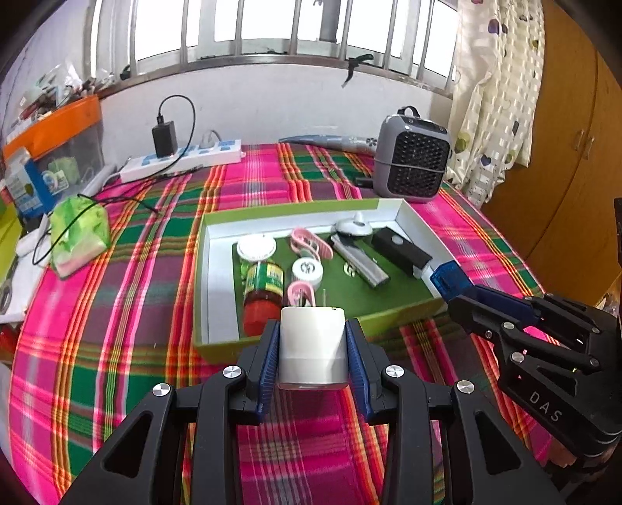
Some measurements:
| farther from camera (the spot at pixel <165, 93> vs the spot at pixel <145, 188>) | the spot at pixel <165, 93> |
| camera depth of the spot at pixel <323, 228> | 0.273 m |
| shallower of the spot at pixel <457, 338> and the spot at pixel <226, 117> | the spot at pixel <457, 338> |
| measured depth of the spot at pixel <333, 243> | 0.248 m |
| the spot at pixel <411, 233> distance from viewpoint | 0.274 m |
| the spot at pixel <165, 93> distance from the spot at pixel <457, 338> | 0.727 m |
